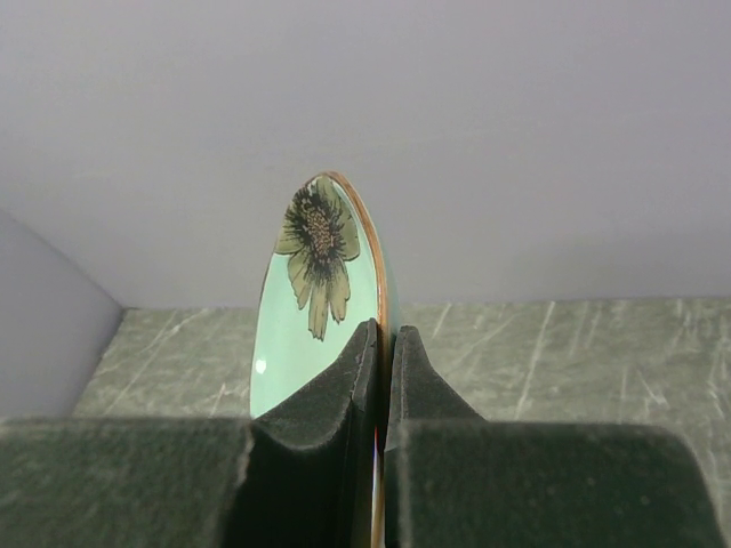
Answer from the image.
between the point at x=632, y=280 and the point at x=563, y=164 which is further from camera -> The point at x=632, y=280 is farther.
Which is farther out, the point at x=581, y=185 or the point at x=729, y=78? -> I'd go with the point at x=581, y=185.
which one closer to camera, the point at x=651, y=416 or the point at x=671, y=153? -> The nearer one is the point at x=671, y=153.
Find the depth of the point at x=681, y=361. Measure in inches. -> It's 22.6 inches away.
